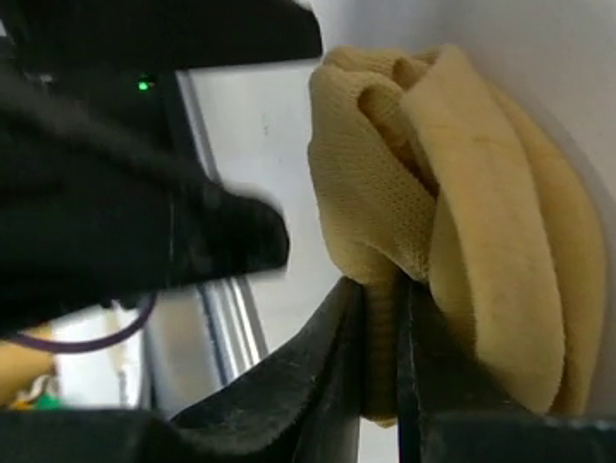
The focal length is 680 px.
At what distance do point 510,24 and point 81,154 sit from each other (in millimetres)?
73

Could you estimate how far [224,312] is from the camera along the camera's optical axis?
37.1 cm

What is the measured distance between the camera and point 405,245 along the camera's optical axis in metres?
0.125

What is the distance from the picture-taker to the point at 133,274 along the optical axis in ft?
0.369

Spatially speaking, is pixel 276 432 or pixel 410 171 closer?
pixel 276 432

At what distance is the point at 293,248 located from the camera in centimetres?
25.2

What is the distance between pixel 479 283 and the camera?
100mm

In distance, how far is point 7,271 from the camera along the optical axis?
4.37 inches

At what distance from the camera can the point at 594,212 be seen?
3.98 inches

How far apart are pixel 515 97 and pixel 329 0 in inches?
3.53

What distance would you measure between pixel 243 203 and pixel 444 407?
0.049 m

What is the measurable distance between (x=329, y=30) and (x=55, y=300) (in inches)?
4.45

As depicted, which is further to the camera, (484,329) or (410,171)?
(410,171)

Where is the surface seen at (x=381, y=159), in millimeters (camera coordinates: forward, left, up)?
(125, -14, 13)

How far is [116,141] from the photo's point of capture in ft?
0.335

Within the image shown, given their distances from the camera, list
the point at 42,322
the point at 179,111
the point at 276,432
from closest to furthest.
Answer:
1. the point at 276,432
2. the point at 42,322
3. the point at 179,111

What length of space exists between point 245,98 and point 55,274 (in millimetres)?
187

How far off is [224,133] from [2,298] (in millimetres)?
222

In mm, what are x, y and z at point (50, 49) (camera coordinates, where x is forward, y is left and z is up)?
(179, 64, 46)

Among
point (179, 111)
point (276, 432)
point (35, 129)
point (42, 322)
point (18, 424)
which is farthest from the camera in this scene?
point (179, 111)

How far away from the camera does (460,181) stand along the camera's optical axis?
0.336 ft

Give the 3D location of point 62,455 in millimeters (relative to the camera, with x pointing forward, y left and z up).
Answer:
(35, 12, -11)
